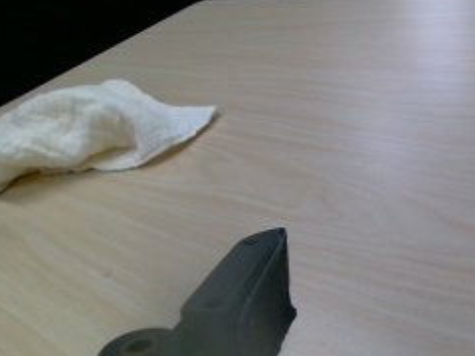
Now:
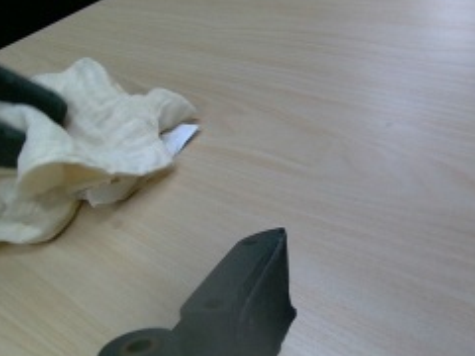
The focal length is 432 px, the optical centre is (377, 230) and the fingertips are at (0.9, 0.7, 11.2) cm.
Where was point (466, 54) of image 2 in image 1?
[436, 95]
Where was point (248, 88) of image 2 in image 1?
[232, 136]
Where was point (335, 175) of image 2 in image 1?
[313, 215]
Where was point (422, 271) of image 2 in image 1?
[396, 305]
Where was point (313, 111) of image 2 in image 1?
[293, 156]
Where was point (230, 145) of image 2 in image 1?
[214, 192]
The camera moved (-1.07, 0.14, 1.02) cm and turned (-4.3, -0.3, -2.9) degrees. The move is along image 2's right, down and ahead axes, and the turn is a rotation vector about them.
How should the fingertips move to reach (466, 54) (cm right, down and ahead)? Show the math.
Match in image 1: (436, 95)
Lens distortion: small
Without the rotation = (436, 95) rotated by (4.3, 0.3, 2.9) degrees = (448, 62)
Parallax in x = 448 - 466 = -18 px
Pixels from centre = 448 - 377 = 71 px
Depth = (focal length × move right - pixels from centre × move ahead) / parallax = (432 × (-1.07) - 71 × 1.02) / (-18) = (-462.24 - 72.42) / (-18) = -534.66 / (-18) = 29.7 cm
Right of the camera = (x - centre x) × depth / focal length = (466 - 377) × 29.7 / 432 = 6.1 cm
Down from the camera = (y - centre y) × depth / focal length = (54 - 230) × 29.7 / 432 = -12.1 cm
Offset = (right, down, depth) - fingertips = (6.1, -12.1, 29.7) - (0.9, 0.7, 11.2) = (5.2, -12.8, 18.5) cm
Between the fingers? no
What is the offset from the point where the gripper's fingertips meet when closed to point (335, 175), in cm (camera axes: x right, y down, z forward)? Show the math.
Match in image 1: (313, 215)
Lens distortion: small
Without the rotation = (313, 215) rotated by (4.3, 0.3, 2.9) degrees = (317, 179)
Parallax in x = 317 - 335 = -18 px
Pixels from centre = 317 - 377 = -60 px
Depth = (focal length × move right - pixels from centre × move ahead) / parallax = (432 × (-1.07) - (-60) × 1.02) / (-18) = (-462.24 - (-61.2)) / (-18) = -401.04 / (-18) = 22.3 cm
Right of the camera = (x - centre x) × depth / focal length = (335 - 377) × 22.3 / 432 = -2.2 cm
Down from the camera = (y - centre y) × depth / focal length = (175 - 230) × 22.3 / 432 = -2.8 cm
Offset = (right, down, depth) - fingertips = (-2.2, -2.8, 22.3) - (0.9, 0.7, 11.2) = (-3.1, -3.5, 11.1) cm
Between the fingers? no
